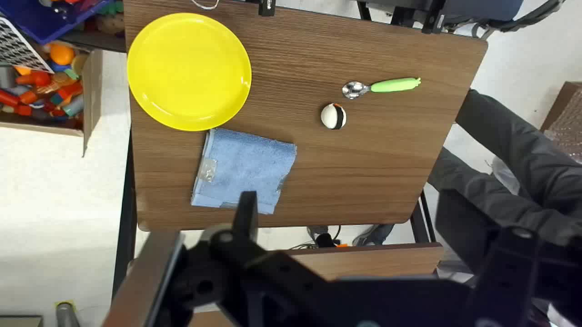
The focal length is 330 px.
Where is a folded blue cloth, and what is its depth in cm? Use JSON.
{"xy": [248, 163], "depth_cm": 60.0}
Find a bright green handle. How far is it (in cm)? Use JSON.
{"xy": [382, 86], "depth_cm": 58.4}
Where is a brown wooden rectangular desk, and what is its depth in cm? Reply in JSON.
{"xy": [382, 154], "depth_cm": 68.8}
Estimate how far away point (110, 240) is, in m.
1.493
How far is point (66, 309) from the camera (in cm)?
163.1
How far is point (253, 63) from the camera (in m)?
0.529
